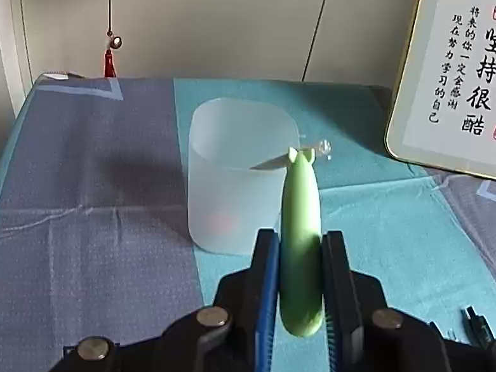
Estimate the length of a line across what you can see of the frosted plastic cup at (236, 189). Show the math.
Actual size ≈ 11.2 cm
Opposite edges: (229, 253), (248, 101)
Apparent size = √((248 - 229)² + (253 - 101)²) = 153 px
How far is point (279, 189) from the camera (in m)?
0.247
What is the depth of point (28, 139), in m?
0.307
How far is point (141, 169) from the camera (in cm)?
32.3
